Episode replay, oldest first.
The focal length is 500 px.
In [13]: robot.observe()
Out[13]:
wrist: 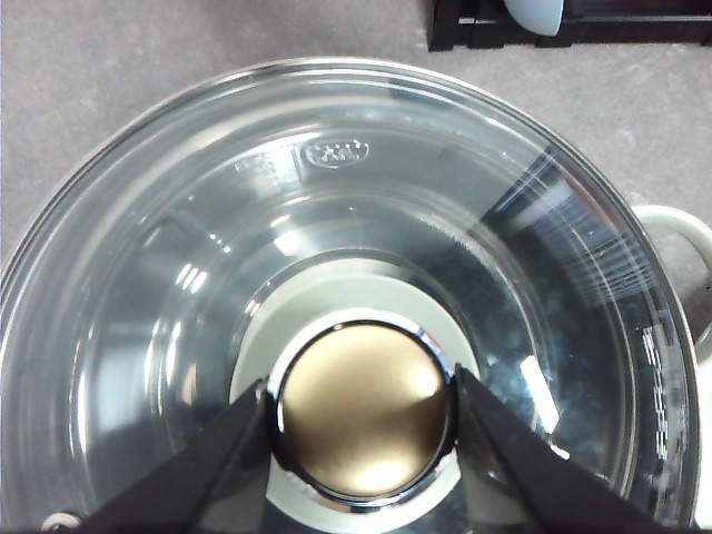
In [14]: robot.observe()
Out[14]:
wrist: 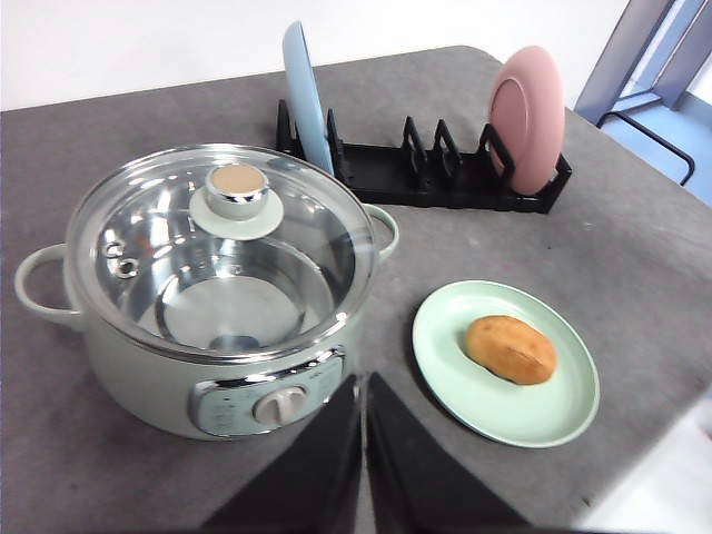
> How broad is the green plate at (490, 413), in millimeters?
Roughly 205 mm.
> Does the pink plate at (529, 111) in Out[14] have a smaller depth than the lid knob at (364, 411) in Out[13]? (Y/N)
N.
